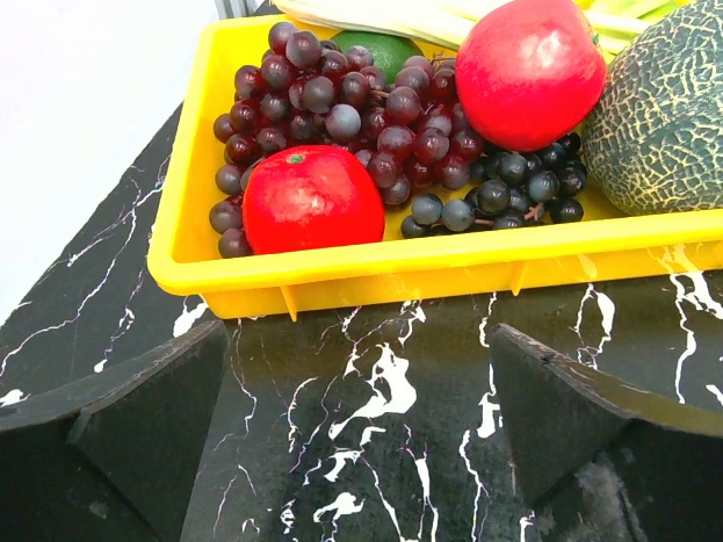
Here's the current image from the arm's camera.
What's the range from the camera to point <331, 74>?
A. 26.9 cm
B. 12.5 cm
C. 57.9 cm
A.
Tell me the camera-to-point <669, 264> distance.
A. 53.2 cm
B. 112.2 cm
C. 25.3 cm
C.
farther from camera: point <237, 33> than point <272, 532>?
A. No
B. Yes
B.
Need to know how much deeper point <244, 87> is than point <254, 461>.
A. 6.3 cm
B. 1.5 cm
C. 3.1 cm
A.
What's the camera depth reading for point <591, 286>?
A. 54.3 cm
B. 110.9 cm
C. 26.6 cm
C.
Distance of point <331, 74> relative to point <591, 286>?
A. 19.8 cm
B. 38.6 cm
A.
